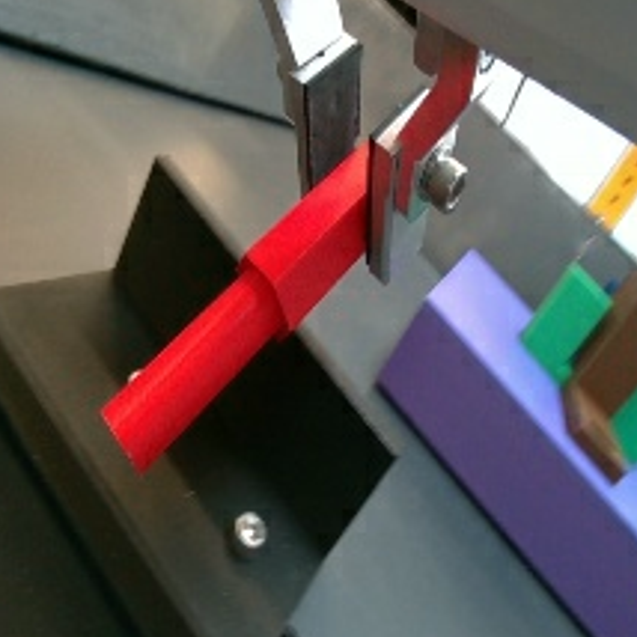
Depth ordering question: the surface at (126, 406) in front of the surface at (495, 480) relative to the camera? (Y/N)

Y.

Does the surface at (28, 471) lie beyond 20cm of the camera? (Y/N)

N.

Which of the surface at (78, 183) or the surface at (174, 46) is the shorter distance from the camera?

The closer one is the surface at (78, 183).

